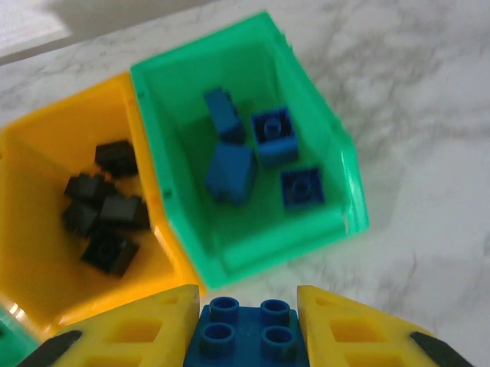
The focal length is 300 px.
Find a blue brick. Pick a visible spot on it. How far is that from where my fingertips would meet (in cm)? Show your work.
Where the fingertips would meet: at (246, 302), depth ≈ 9.3 cm
Blue brick: at (235, 336), depth ≈ 8.0 cm
Forward = object depth - fingertip depth = 8.0 - 9.3 = -1.3 cm
Right of the fingertips ≈ -0.3 cm
Down from the fingertips ≈ 0.4 cm
Total distance = √(forward² + right² + down²) = √((-1.3)² + (-0.3)² + 0.4²) = 1.4 cm
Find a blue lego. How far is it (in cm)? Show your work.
Position in the image: (276, 138)
Edge pixels: (268, 112), (282, 163)
Size in pixels = √((282 - 268)² + (163 - 112)²) = 53 px
Real size ≈ 4.3 cm
Distance from the camera = focal length · real size / size in pixels = 300 · 4.3 / 53 = 24.3 cm
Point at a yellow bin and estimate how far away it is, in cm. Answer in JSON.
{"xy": [51, 290], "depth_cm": 21.9}
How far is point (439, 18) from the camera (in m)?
0.300
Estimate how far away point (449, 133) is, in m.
0.252
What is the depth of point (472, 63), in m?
0.274
